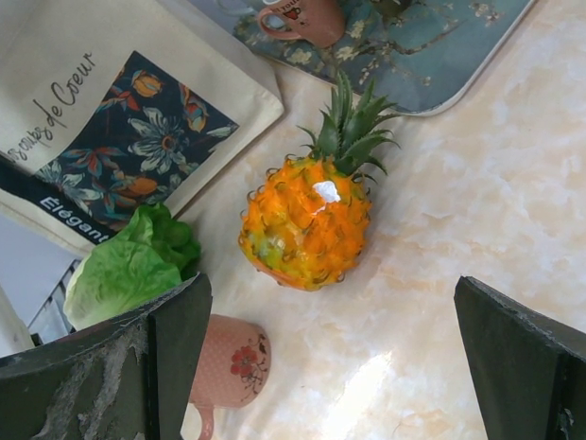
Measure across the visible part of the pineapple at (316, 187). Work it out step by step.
Real size ≈ 18.2 cm
Edge pixels: (285, 285), (349, 85)
Size in pixels = √((349 − 285)² + (285 − 85)²) = 210 px
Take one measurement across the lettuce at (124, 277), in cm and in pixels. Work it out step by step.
Real size ≈ 16.8 cm
Edge pixels: (73, 324), (184, 223)
Size in pixels = √((184 − 73)² + (324 − 223)²) = 150 px
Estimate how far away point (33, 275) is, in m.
0.63
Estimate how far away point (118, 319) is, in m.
0.10
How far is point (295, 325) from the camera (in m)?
0.38
